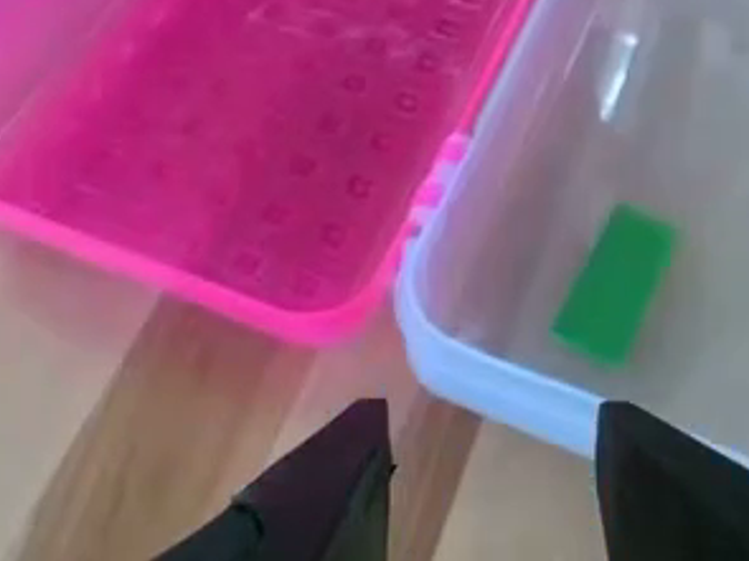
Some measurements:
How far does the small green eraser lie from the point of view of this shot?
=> Measured from the camera, the small green eraser is 207 mm away.
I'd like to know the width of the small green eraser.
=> The width across the small green eraser works out to 18 mm.
